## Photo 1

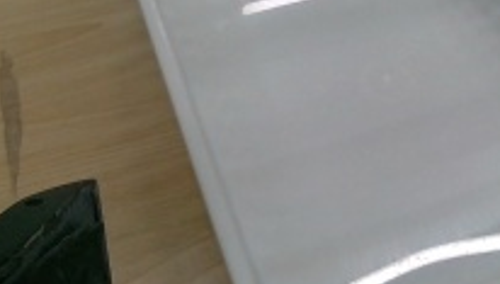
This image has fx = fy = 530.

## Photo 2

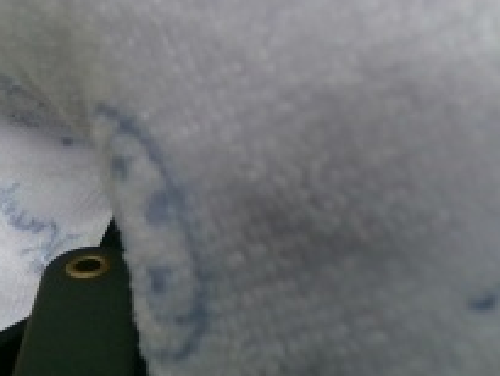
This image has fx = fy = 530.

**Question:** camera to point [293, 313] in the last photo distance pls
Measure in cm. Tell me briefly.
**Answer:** Its depth is about 5.6 centimeters.

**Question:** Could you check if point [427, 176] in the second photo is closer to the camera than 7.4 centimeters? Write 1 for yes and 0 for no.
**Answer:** 1

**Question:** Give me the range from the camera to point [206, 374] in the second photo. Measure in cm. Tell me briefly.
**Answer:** 6.3 centimeters, roughly.

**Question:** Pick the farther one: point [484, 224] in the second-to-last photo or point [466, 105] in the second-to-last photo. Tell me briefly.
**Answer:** That's point [466, 105] in the second-to-last photo.

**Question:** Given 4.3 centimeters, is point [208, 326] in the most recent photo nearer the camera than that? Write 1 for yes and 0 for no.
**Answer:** 0

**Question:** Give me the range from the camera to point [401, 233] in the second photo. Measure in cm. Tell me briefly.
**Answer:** Estimated at 5.1 centimeters.

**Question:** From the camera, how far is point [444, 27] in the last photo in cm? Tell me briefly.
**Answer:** Roughly 4.7 centimeters.

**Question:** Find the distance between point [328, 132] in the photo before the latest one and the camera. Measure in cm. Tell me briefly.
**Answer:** About 25.1 centimeters.

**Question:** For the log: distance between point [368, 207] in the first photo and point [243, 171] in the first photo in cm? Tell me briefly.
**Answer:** They're about 5.8 centimeters apart.

